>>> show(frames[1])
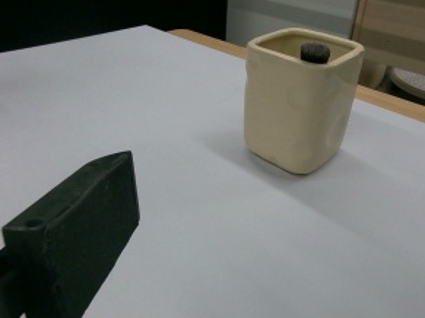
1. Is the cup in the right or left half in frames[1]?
Right.
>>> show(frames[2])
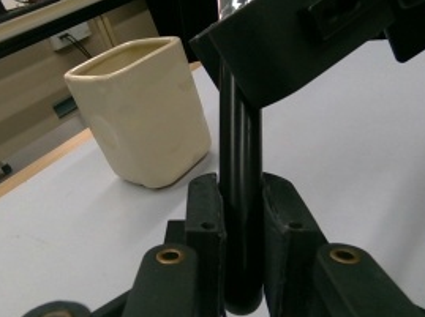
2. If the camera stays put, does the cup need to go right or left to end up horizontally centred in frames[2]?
Right.
